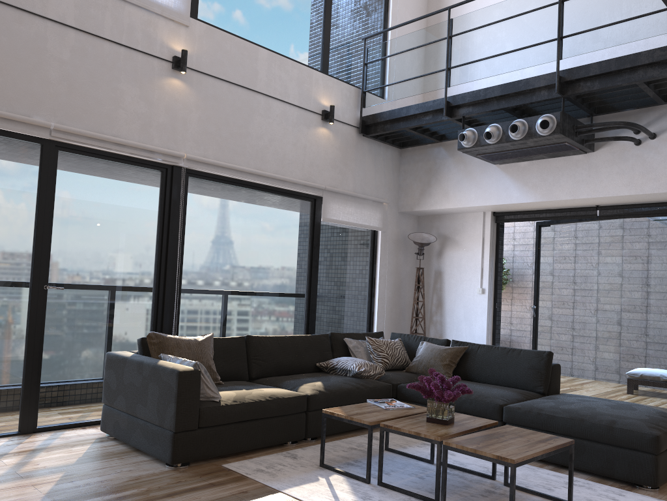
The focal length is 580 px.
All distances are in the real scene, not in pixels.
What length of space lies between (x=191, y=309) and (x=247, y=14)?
2738mm

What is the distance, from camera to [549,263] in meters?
6.72

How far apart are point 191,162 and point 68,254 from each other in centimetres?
124

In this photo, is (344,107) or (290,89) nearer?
(290,89)

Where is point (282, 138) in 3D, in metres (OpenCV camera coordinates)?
(-0.49, -1.16, 5.54)

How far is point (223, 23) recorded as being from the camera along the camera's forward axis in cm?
514

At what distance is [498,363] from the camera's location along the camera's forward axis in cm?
493

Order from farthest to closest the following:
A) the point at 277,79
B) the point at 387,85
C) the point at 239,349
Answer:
the point at 387,85
the point at 277,79
the point at 239,349

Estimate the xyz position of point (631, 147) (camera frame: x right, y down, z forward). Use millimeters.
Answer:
(2595, -971, 5029)

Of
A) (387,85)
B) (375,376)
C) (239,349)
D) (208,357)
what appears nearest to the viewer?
(208,357)

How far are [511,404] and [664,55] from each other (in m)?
2.78

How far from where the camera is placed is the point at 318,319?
236 inches

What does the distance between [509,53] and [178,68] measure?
2853mm

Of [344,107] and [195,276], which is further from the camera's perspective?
[344,107]

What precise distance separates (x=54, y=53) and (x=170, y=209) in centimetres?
138

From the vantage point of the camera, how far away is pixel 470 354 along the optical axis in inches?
202

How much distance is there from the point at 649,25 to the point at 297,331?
395cm

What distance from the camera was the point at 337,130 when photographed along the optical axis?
6071mm

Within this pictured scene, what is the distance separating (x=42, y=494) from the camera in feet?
9.48

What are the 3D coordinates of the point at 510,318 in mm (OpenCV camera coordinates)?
(2927, 980, 9561)

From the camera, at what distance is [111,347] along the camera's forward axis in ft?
14.5

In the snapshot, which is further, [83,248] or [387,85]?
[387,85]

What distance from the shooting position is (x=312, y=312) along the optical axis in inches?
232
